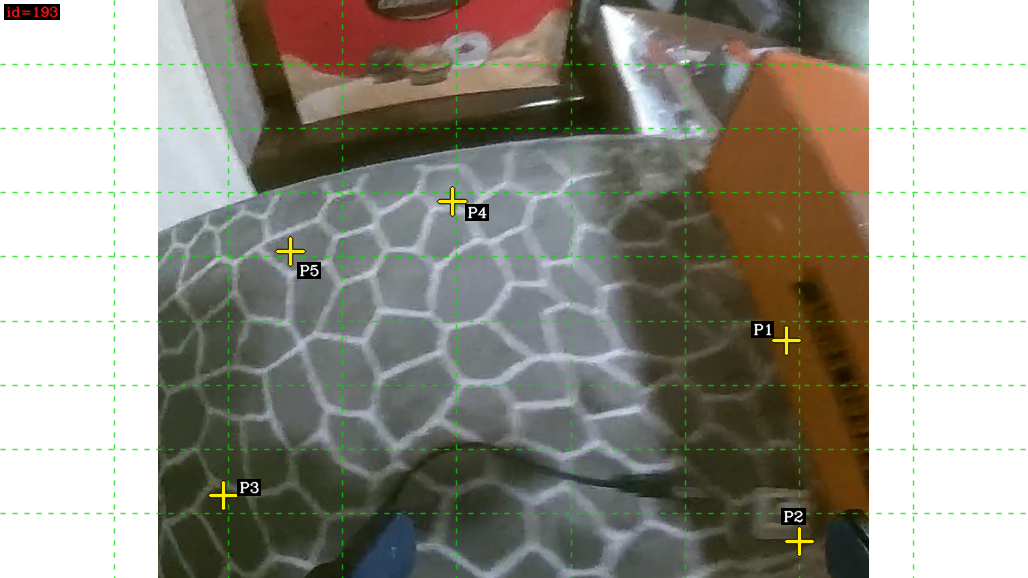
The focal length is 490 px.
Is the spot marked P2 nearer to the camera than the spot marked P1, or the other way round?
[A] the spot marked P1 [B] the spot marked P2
B
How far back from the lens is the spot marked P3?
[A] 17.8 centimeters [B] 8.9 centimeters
A
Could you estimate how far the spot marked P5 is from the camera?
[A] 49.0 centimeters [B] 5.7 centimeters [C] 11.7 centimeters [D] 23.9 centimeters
D
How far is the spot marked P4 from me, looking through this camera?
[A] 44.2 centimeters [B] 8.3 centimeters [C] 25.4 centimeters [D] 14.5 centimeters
C
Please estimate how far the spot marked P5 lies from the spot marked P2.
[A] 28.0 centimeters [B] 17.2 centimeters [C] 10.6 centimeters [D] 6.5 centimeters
A
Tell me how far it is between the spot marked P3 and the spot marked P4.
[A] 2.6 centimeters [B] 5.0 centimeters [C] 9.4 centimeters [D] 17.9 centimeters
D
